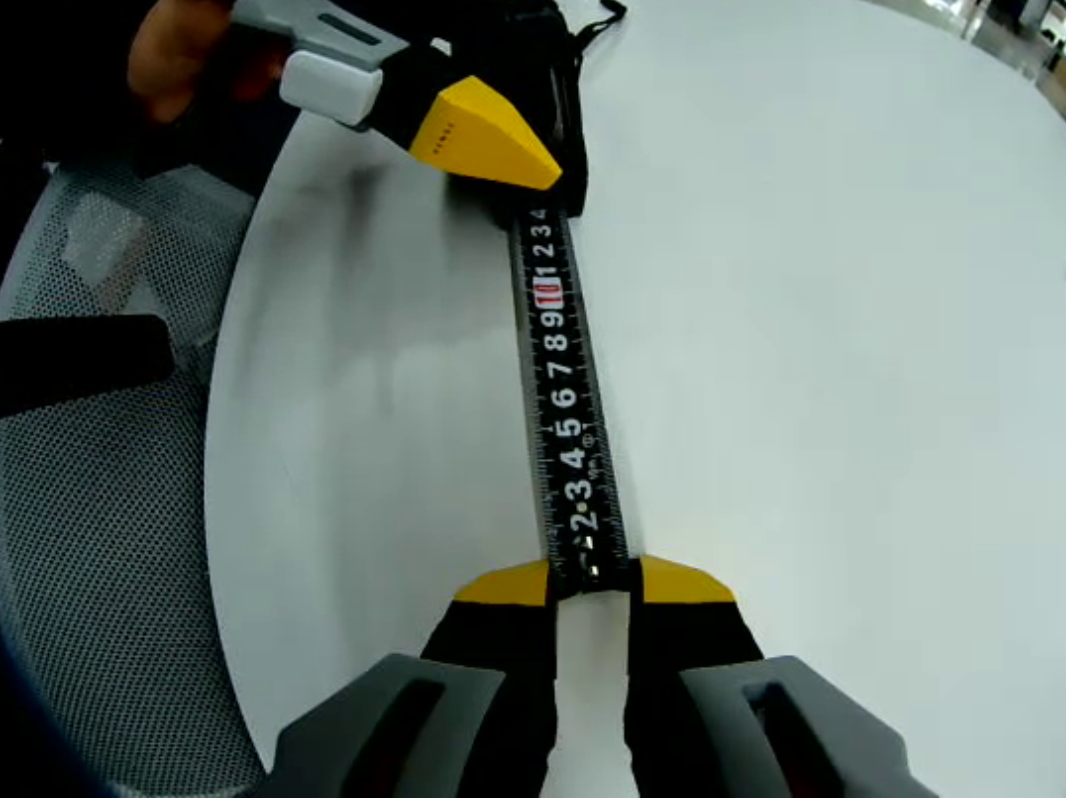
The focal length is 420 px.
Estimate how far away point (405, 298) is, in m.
0.17
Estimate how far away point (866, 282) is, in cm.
15.9
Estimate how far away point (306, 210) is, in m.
0.20
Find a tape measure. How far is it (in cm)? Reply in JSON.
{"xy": [587, 555], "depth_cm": 10.6}
